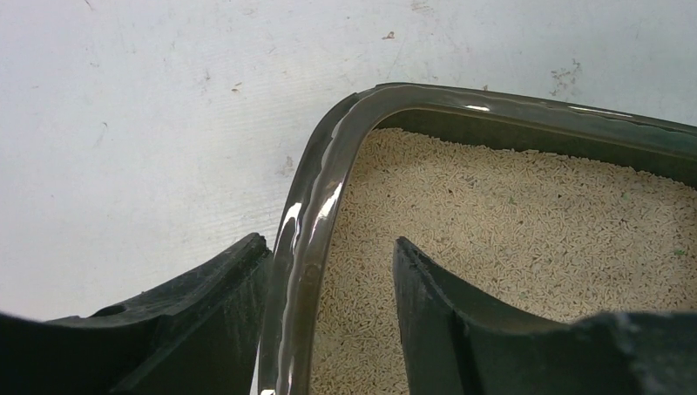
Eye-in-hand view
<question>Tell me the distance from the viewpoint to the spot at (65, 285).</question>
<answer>It's about 29.8 cm away.</answer>
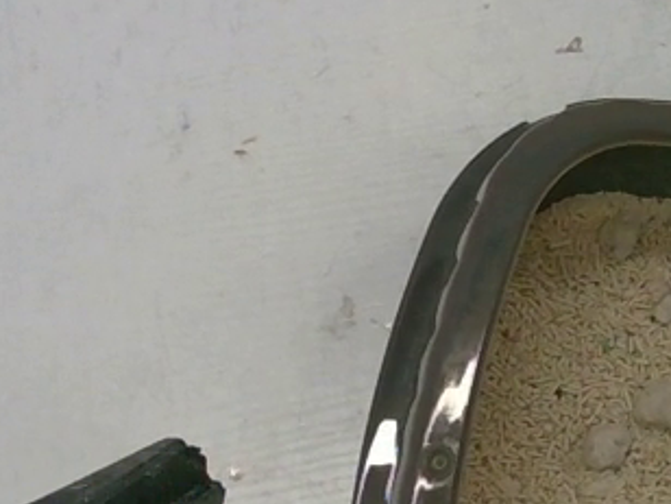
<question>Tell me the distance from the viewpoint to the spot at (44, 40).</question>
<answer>It's about 43.8 cm away.</answer>
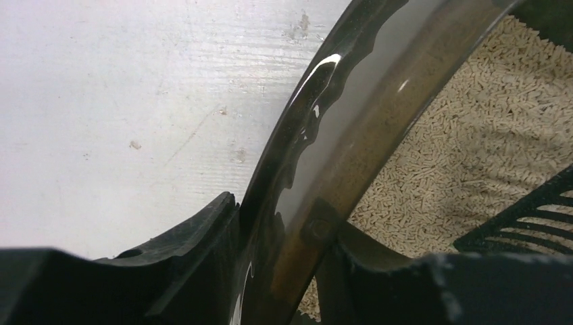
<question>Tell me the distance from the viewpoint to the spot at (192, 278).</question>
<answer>It's about 7.0 cm away.</answer>
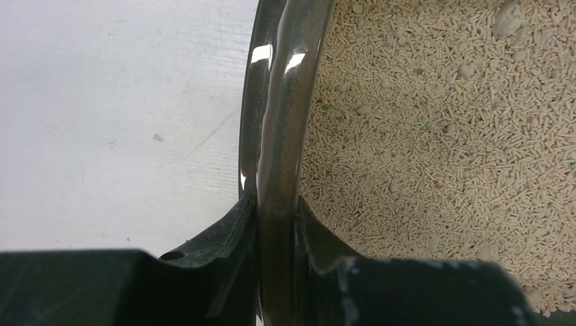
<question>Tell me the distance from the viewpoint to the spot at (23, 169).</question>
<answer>It's about 24.9 cm away.</answer>
